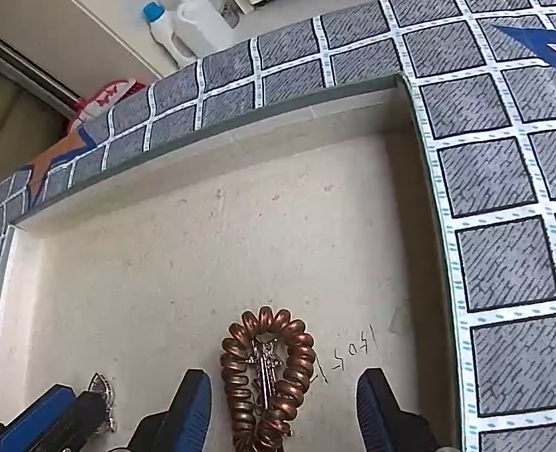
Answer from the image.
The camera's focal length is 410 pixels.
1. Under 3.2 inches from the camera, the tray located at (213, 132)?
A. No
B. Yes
A.
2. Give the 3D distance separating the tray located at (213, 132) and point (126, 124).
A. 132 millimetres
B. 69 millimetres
A.
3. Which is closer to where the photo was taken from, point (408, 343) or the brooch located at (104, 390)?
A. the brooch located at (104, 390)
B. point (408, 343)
B.
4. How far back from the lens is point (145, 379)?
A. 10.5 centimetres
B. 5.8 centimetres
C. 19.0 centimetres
C.
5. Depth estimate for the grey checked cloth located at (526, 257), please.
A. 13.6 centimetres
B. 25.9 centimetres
A.
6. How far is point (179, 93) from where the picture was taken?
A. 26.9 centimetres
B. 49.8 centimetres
A.
